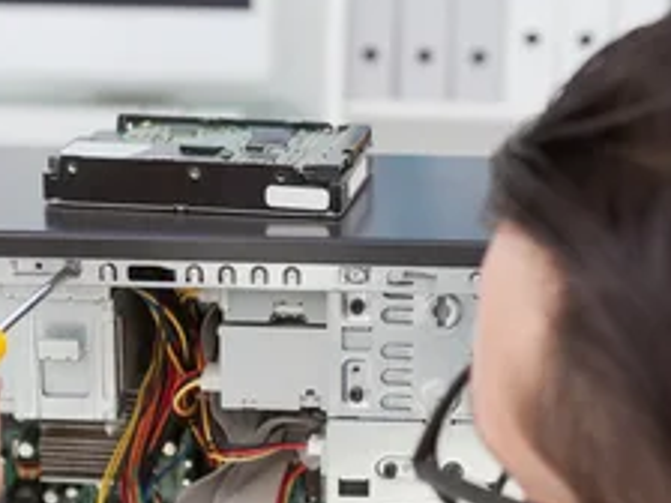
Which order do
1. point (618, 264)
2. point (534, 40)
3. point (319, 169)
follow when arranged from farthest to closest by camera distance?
point (534, 40) > point (319, 169) > point (618, 264)

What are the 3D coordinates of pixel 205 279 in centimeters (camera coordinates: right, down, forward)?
(-7, 2, 84)

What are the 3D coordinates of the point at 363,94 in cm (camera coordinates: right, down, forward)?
(4, -24, 252)

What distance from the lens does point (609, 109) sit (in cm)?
62

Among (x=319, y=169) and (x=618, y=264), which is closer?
(x=618, y=264)

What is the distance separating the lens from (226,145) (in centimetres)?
92

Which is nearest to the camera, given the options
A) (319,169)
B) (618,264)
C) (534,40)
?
(618,264)

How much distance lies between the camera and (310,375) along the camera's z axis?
87 cm

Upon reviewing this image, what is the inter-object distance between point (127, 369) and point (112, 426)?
0.05 m

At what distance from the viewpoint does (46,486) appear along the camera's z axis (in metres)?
0.98

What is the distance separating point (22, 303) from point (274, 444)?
171 mm

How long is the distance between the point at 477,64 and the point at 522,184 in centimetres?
187

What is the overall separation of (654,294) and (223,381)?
365 millimetres

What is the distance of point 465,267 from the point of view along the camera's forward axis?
2.73ft

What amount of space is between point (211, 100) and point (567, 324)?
7.52 feet

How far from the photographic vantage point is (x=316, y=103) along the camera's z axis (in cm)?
293

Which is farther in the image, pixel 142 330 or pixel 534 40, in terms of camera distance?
pixel 534 40

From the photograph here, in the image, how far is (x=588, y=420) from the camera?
2.04 feet

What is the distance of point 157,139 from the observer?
942mm

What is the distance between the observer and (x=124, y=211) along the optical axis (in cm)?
89

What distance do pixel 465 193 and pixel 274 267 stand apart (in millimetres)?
167

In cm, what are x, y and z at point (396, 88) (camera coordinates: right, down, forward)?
(10, -25, 252)
